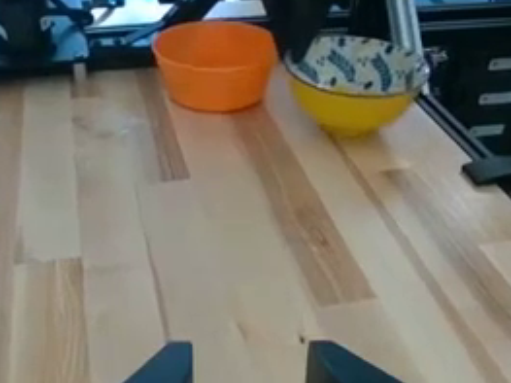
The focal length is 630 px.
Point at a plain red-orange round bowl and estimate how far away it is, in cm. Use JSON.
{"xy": [238, 45], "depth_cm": 62.6}
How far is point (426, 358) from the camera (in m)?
0.350
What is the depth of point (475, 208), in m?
0.460
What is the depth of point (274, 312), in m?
0.379
